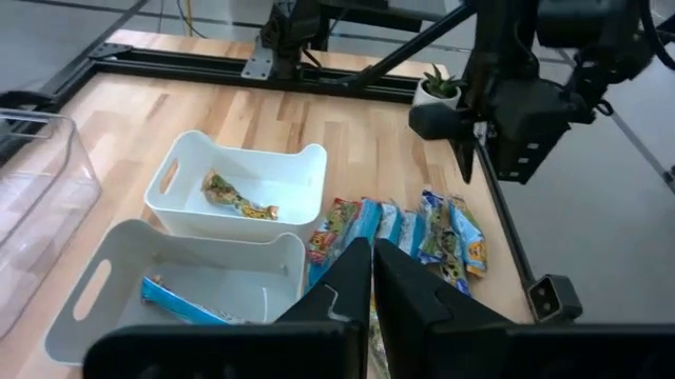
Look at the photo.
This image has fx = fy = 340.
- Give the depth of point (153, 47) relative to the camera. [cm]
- 72.0 centimetres
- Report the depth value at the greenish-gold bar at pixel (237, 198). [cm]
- 44.2 centimetres
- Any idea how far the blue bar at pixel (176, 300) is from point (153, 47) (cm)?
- 61.4 centimetres
